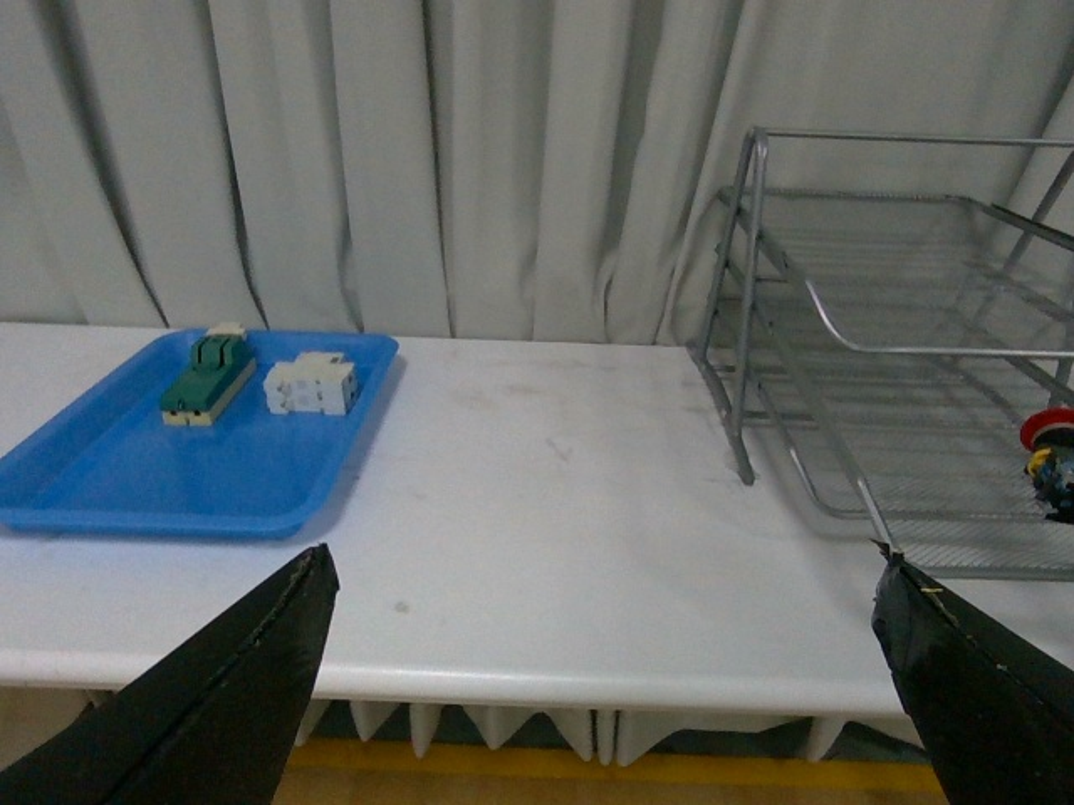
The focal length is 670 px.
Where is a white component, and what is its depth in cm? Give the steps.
Pixel: (309, 383)
Edges: (264, 384), (358, 384)
Apparent size = 358 - 264 = 94 px
Real size ≈ 8.6 cm
Distance = focal length × real size / apparent size = 670 × 8.6 / 94 = 61.3 cm
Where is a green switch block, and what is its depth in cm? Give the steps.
Pixel: (208, 373)
Edges: (189, 366), (232, 398)
Apparent size = √((232 - 189)² + (398 - 366)²) = 54 px
Real size ≈ 5.4 cm
Distance = focal length × real size / apparent size = 670 × 5.4 / 54 = 67.0 cm
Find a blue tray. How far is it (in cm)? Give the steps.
Pixel: (103, 488)
Edges: (38, 430), (357, 438)
Apparent size = √((357 - 38)² + (438 - 430)²) = 319 px
Real size ≈ 26.5 cm
Distance = focal length × real size / apparent size = 670 × 26.5 / 319 = 55.7 cm
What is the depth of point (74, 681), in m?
0.390
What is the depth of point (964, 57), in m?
0.604
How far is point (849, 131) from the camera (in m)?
0.580
